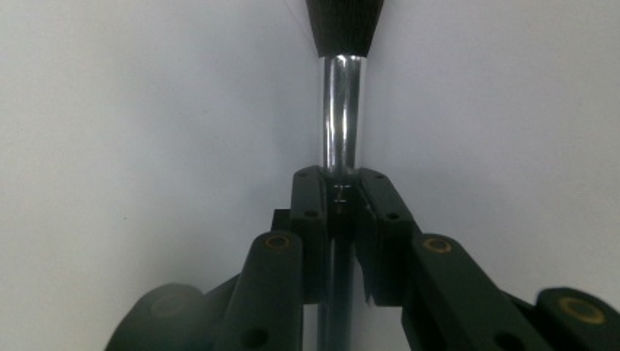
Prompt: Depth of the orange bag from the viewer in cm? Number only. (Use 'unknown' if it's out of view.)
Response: unknown

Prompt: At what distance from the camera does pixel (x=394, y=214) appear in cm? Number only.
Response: 7.0

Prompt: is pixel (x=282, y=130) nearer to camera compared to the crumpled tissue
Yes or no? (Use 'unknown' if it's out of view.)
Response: unknown

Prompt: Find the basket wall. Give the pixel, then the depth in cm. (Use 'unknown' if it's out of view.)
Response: unknown

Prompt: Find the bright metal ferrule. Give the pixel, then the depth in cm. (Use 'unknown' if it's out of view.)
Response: (x=341, y=116), 7.9 centimeters

